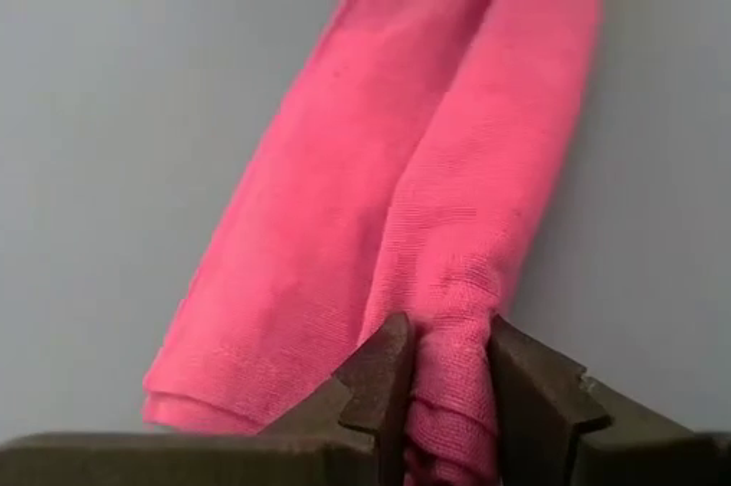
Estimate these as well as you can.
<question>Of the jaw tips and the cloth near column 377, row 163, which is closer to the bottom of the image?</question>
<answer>the jaw tips</answer>
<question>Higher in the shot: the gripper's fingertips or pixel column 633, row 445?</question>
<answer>the gripper's fingertips</answer>
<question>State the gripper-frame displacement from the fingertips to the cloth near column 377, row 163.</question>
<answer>left by 0.7in, up by 1.4in, forward by 2.0in</answer>
